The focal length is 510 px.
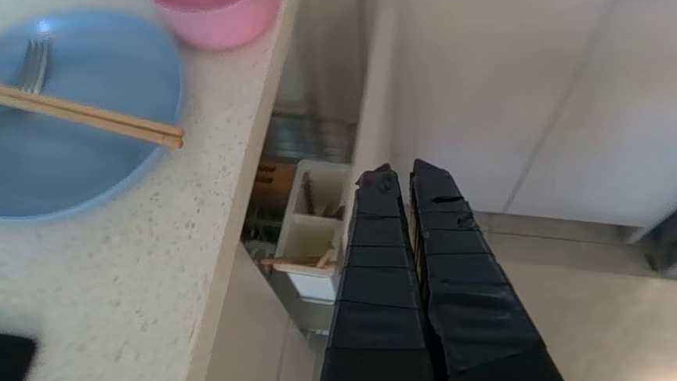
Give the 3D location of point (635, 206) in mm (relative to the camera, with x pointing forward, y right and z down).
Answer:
(1022, 614, 34)

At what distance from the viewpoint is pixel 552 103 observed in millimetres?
787

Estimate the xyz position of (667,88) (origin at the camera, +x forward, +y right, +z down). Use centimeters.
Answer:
(72.0, 47.9, -14.8)

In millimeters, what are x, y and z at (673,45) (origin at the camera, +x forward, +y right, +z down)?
(652, 442, -192)

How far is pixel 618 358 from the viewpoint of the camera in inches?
41.44

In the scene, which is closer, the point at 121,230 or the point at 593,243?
the point at 121,230

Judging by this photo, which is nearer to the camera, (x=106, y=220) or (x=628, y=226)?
(x=106, y=220)

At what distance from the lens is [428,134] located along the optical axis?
90.9cm

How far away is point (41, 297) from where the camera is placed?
36.5 cm

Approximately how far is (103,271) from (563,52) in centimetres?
62.9

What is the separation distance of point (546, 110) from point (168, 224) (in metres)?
0.640

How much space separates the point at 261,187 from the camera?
0.726 meters

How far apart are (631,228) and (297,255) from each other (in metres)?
0.889

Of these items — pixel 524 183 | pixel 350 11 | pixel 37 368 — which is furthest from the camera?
pixel 524 183

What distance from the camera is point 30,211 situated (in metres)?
0.379

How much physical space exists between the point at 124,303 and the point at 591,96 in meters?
0.704

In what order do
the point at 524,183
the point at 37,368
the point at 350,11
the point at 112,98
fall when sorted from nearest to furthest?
the point at 37,368
the point at 112,98
the point at 350,11
the point at 524,183

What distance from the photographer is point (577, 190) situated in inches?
39.30

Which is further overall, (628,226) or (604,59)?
(628,226)

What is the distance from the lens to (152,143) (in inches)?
15.64

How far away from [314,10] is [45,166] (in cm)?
39.4

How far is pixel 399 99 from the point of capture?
83.6cm

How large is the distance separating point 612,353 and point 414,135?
0.654 metres
